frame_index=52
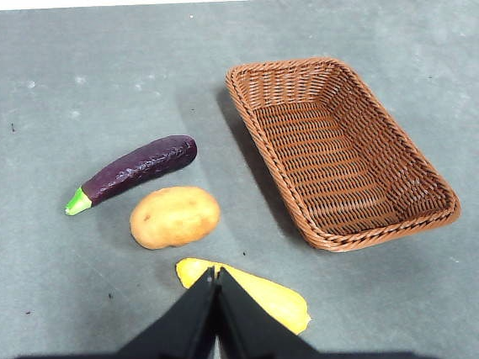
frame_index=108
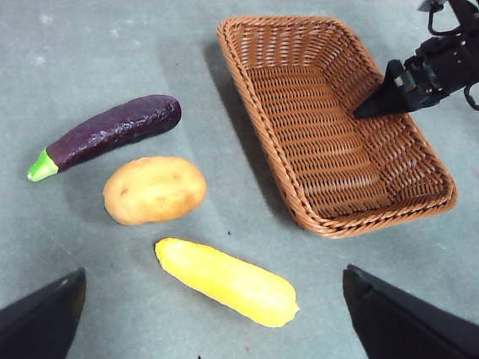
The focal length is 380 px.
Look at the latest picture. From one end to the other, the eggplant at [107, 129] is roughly 6 inches.
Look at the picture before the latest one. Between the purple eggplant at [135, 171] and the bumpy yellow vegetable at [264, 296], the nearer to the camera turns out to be the bumpy yellow vegetable.
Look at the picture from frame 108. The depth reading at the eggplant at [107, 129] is 15 inches.
